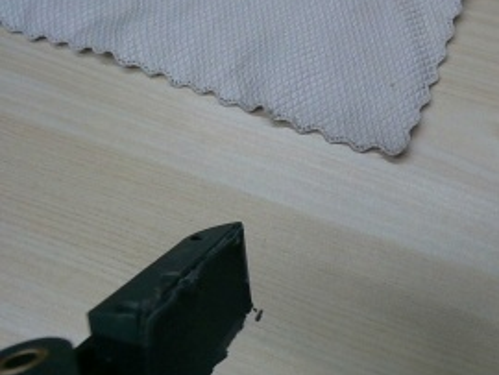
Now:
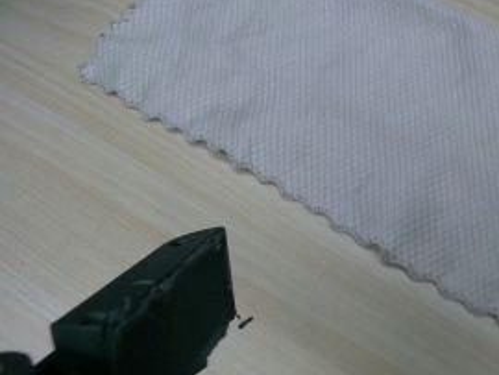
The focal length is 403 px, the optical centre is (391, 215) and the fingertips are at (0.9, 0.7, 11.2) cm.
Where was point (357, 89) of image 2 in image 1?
out of view
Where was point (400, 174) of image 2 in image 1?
[279, 47]
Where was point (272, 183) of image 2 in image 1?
[160, 75]
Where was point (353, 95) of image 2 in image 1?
out of view
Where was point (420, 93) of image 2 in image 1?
out of view
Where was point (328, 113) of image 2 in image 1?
[208, 8]
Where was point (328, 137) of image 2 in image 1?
[210, 28]
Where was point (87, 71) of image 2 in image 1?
out of view
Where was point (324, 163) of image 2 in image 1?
[208, 50]
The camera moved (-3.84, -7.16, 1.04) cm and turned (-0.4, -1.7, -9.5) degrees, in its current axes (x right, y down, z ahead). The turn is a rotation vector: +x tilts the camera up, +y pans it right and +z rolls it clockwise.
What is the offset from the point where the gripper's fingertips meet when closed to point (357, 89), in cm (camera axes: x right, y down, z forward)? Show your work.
Match in image 1: out of view, so can't triangulate
Depth by eye ~ 20.1 cm
Right of the camera = (x - centre x) * depth / focal length = (357 - 391) * 20.1 / 403 = -1.7 cm
Down from the camera = (y - centre y) * depth / focal length = (89 - 215) * 20.1 / 403 = -6.3 cm
From the fingertips = (right, down, depth) - fingertips = (-1.7, -6.3, 20.1) - (0.9, 0.7, 11.2) = (-2.6, -7.0, 8.9) cm
Would the fingertips close on that exact spot? no
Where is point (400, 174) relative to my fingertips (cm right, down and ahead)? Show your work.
Match in image 1: (279, 47)
Lens distortion: small
Without the rotation = (279, 47) rotated by (0.4, 1.7, 9.5) degrees = (321, 30)
Shift in y = 30 - 174 = -144 px
Pixels from centre = 30 - 215 = -185 px
Depth = (focal length * move down - pixels from centre * move ahead) / shift = (403 * (-7.16) - (-185) * 1.04) / (-144) = (-2885.48 - (-192.4)) / (-144) = -2693.08 / (-144) = 18.7 cm
Right of the camera = (x - centre x) * depth / focal length = (400 - 391) * 18.7 / 403 = 0.4 cm
Down from the camera = (y - centre y) * depth / focal length = (174 - 215) * 18.7 / 403 = -1.9 cm
From the fingertips = (right, down, depth) - fingertips = (0.4, -1.9, 18.7) - (0.9, 0.7, 11.2) = (-0.5, -2.6, 7.5) cm
Would the fingertips close on that exact spot? no
